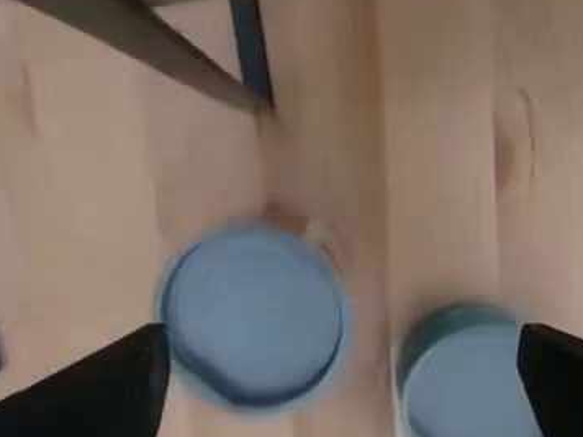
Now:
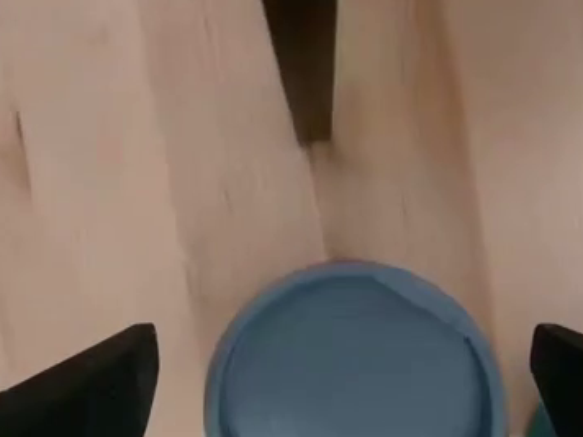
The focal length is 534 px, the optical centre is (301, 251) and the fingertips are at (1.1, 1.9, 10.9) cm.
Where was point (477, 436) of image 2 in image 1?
[334, 348]
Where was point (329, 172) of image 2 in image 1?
[272, 140]
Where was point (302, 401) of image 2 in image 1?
[222, 309]
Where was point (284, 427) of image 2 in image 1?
[209, 325]
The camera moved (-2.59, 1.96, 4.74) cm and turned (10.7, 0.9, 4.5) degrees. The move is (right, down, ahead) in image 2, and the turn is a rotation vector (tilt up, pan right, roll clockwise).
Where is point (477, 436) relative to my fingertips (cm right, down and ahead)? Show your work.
Match in image 1: (334, 348)
Lens distortion: small
Corrected for the turn = (334, 348) rotated by (-10.7, -0.9, -4.5) degrees = (339, 453)
Shift in x = 339 - 477 = -138 px
Pixels from centre = 339 - 301 = 38 px
Depth = (focal length * move right - pixels from centre * move ahead) / shift = (534 * (-2.59) - 38 * 4.74) / (-138) = (-1383.06 - 180.12) / (-138) = -1563.18 / (-138) = 11.3 cm
Right of the camera = (x - centre x) * depth / focal length = (477 - 301) * 11.3 / 534 = 3.7 cm
Down from the camera = (y - centre y) * depth / focal length = (436 - 251) * 11.3 / 534 = 3.9 cm
From the fingertips = (right, down, depth) - fingertips = (3.7, 3.9, 11.3) - (1.1, 1.9, 10.9) = (2.6, 2.0, 0.4) cm
Is that point where the fingertips would close? no
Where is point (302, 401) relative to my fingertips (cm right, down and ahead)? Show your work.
Match in image 1: (222, 309)
Lens distortion: small
Corrected for the turn = (222, 309) rotated by (-10.7, -0.9, -4.5) degrees = (219, 420)
Shift in x = 219 - 302 = -83 px
Pixels from centre = 219 - 301 = -82 px
Depth = (focal length * move right - pixels from centre * move ahead) / shift = (534 * (-2.59) - (-82) * 4.74) / (-83) = (-1383.06 - (-388.68)) / (-83) = -994.38 / (-83) = 12.0 cm
Right of the camera = (x - centre x) * depth / focal length = (302 - 301) * 12.0 / 534 = 0.0 cm
Down from the camera = (y - centre y) * depth / focal length = (401 - 251) * 12.0 / 534 = 3.4 cm
From the fingertips = (right, down, depth) - fingertips = (0.0, 3.4, 12.0) - (1.1, 1.9, 10.9) = (-1.1, 1.5, 1.1) cm
Is that point where the fingertips would close? maybe
